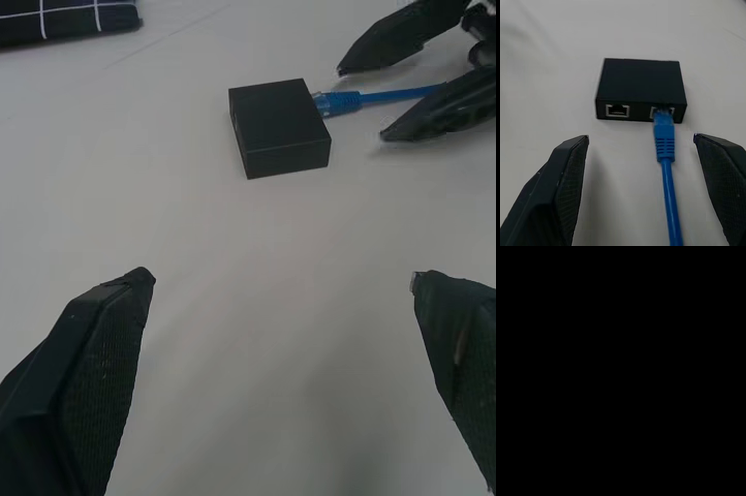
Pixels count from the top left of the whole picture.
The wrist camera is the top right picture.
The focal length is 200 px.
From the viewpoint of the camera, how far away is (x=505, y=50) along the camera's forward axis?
0.596 ft

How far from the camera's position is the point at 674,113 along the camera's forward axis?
0.12 m

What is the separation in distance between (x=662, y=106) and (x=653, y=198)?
0.171ft

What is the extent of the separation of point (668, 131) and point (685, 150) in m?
0.02

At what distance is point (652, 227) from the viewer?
0.09 meters

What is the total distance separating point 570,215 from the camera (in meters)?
0.07

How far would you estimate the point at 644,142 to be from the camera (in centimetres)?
12.0

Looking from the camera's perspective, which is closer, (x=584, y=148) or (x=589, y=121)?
(x=584, y=148)

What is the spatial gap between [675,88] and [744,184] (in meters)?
0.08

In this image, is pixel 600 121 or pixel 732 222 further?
pixel 600 121

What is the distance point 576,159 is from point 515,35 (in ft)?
0.59

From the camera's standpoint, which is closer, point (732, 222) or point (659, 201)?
point (732, 222)

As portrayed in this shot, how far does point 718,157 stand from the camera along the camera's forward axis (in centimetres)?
7.8

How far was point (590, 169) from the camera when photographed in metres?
0.11

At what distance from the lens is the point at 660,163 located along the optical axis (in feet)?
0.36

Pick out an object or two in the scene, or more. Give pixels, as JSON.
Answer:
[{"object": "blue Ethernet cable", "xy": [665, 148]}]

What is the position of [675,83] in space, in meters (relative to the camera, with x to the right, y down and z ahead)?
(0.033, -0.025, 0.129)

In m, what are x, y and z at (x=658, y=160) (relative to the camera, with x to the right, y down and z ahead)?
(0.019, 0.020, 0.111)
